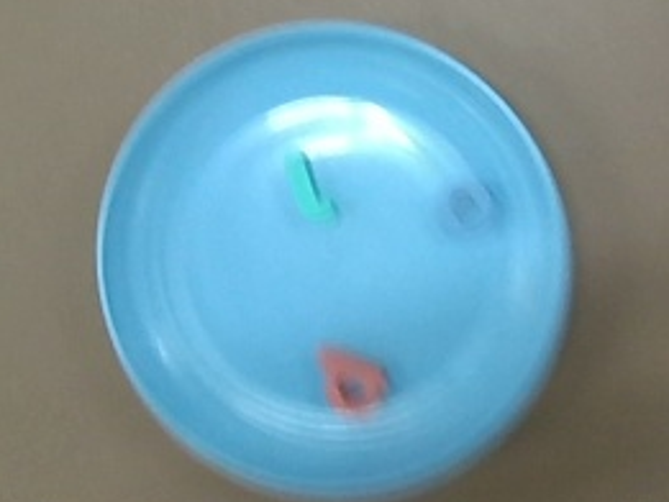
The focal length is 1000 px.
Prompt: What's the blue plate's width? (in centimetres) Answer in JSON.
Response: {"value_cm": 19.7}

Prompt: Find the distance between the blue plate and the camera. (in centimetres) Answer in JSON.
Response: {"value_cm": 42.7}

